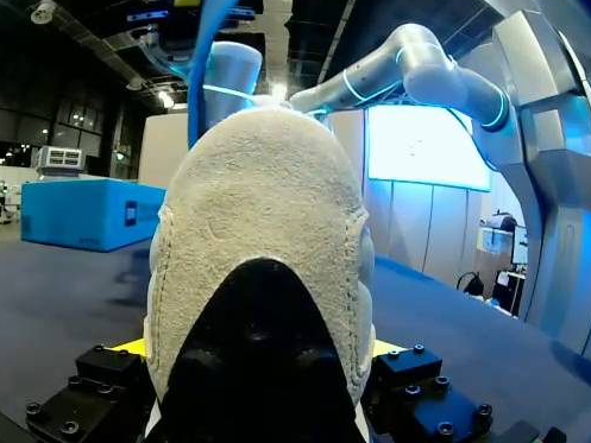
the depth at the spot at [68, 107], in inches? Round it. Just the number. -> 137
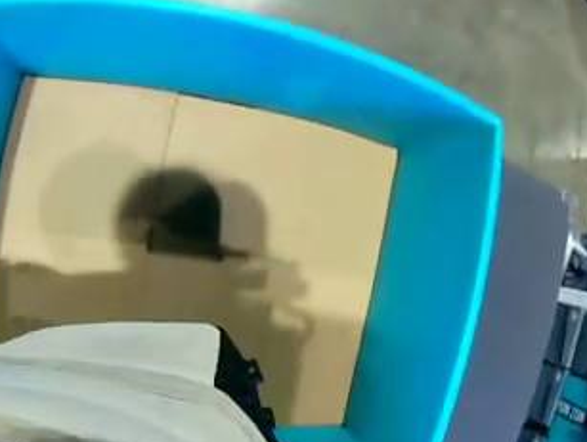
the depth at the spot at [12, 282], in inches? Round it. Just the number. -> 11
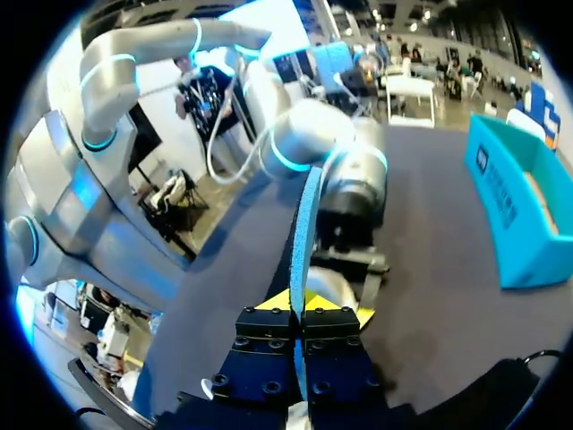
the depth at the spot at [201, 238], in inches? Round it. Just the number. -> 68
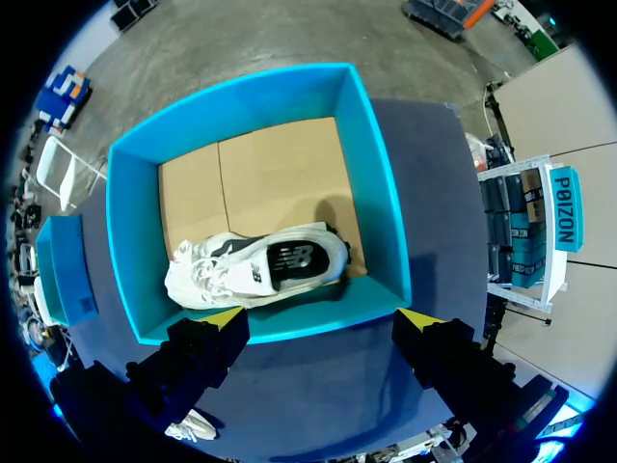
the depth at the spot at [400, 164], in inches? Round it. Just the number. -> 13
